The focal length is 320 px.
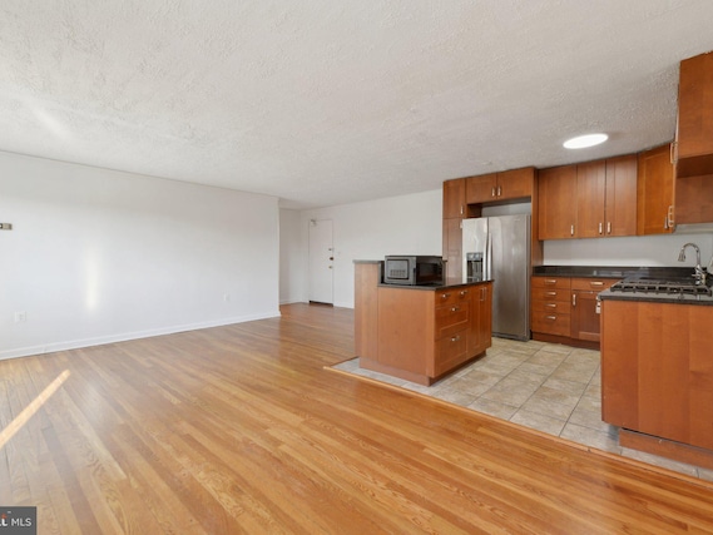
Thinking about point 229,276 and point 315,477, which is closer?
point 315,477

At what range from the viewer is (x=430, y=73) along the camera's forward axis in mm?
2110

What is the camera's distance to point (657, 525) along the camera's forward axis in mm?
1376

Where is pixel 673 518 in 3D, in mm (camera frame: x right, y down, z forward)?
(1369, 1085, 1419)

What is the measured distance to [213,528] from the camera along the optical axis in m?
1.34

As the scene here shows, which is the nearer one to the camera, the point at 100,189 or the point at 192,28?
the point at 192,28

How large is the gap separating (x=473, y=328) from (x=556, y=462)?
1.62 m

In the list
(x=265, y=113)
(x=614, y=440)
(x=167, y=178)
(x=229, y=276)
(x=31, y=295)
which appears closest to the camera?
(x=614, y=440)

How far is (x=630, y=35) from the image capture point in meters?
1.77

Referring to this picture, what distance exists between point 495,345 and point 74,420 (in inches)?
170

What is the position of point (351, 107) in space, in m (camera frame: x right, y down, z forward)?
(-0.04, -1.28, 2.58)

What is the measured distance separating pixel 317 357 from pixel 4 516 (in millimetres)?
2539

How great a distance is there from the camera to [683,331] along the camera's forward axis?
1789 mm

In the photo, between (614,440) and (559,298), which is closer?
(614,440)

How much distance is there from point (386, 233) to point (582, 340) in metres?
3.81

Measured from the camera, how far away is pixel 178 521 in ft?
4.51

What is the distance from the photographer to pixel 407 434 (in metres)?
2.10

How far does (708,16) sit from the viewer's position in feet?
5.38

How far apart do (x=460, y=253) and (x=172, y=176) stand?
177 inches

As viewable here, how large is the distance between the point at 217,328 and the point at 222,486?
3970mm

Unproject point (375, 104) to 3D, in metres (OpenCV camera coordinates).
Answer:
(0.14, -1.28, 2.54)

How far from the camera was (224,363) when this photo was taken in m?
3.46

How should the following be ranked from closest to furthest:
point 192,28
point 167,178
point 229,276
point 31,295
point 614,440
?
point 192,28 < point 614,440 < point 31,295 < point 167,178 < point 229,276
